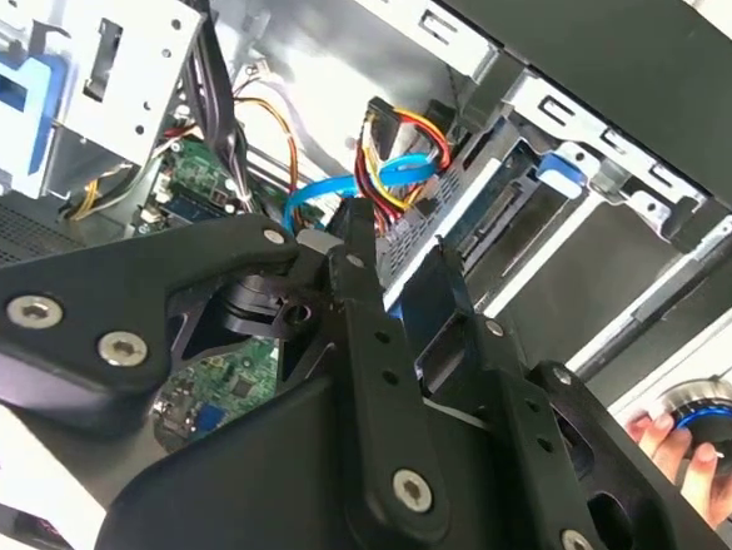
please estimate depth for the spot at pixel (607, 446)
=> I'd say 99 millimetres.
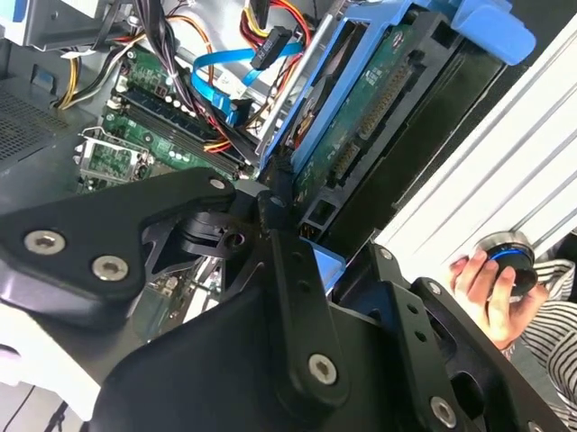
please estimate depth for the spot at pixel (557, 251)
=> I'd say 684 millimetres.
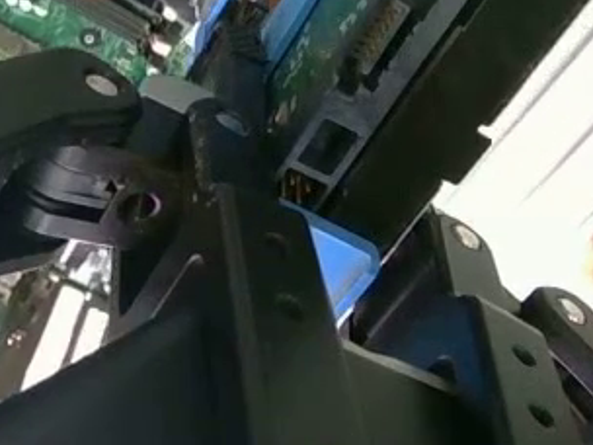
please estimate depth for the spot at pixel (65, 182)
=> I'd say 106 millimetres.
